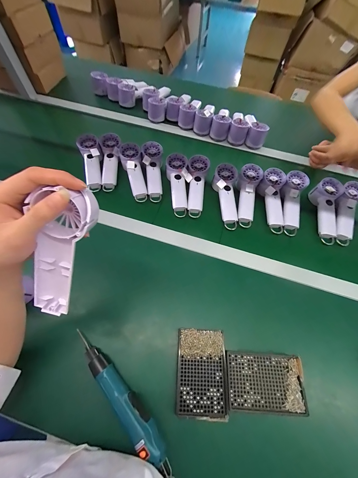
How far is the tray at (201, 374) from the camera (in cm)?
35.9
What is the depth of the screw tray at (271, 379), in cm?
36.0
